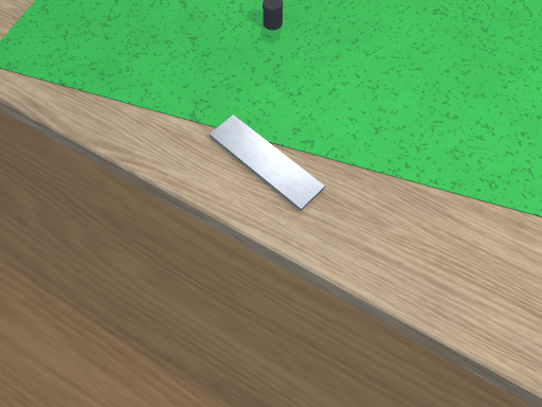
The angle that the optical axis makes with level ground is 61°.
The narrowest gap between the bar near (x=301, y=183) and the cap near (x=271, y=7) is 0.120m.
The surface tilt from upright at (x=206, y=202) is 89°.
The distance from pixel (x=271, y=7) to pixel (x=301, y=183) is 0.193m.
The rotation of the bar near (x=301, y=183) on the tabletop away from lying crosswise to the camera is 43°.
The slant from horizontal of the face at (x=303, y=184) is 0°.
